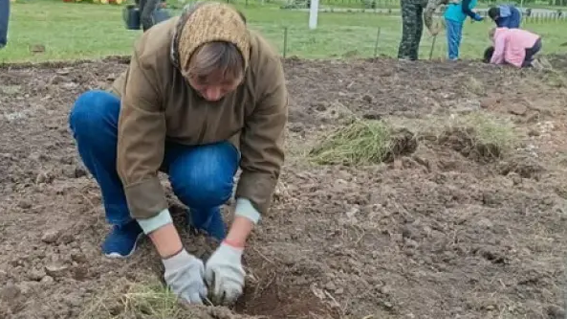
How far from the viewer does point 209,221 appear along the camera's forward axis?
3064 millimetres

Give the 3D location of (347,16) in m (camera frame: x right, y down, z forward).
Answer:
(2.19, -4.99, 28.20)

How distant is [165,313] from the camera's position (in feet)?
7.85

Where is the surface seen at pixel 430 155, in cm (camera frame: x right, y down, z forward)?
(83, -2, 465)

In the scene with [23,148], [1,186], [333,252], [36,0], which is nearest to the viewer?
[333,252]

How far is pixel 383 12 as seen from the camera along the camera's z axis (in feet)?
114

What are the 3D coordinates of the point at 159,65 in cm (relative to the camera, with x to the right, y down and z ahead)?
(-38, -28, 237)

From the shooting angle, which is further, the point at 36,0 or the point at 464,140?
the point at 36,0

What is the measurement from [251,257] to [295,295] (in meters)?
0.26

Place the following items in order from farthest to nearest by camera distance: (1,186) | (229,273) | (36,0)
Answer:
1. (36,0)
2. (1,186)
3. (229,273)

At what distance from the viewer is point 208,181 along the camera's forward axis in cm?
272

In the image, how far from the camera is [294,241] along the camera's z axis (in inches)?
124

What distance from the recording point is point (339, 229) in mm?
3311

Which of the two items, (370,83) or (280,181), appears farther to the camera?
(370,83)

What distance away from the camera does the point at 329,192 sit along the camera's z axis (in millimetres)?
3843

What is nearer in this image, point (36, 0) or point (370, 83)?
point (370, 83)

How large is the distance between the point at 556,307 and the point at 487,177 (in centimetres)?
175

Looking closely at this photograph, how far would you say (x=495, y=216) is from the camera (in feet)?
12.5

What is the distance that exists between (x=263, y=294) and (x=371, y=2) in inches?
1805

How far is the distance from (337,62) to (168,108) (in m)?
7.08

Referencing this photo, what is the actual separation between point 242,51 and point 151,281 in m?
0.86

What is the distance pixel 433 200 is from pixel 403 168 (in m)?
0.55

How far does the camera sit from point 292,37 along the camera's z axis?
1541 centimetres
